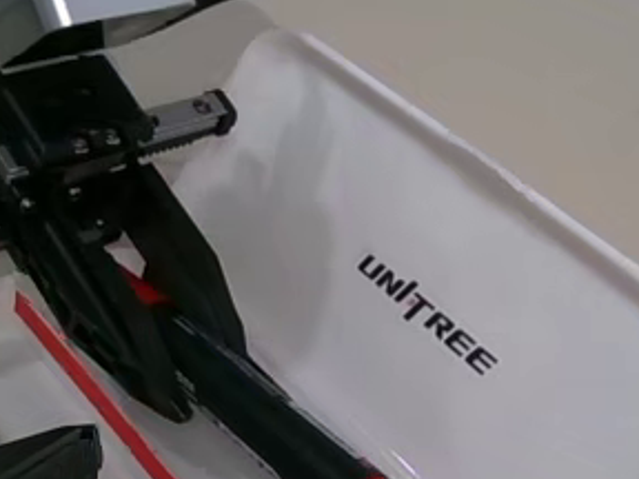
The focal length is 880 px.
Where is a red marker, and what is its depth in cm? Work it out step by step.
Pixel: (271, 429)
Edges: (236, 433), (277, 387)
Size in pixels = sqrt((277 - 236)**2 + (433 - 387)**2) = 62 px
Actual size ~ 1.8 cm
Distance = focal length * actual size / size in pixels = 880 * 1.8 / 62 = 25.5 cm
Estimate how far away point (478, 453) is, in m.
0.262
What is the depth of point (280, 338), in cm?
29.8
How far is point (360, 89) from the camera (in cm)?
27.5
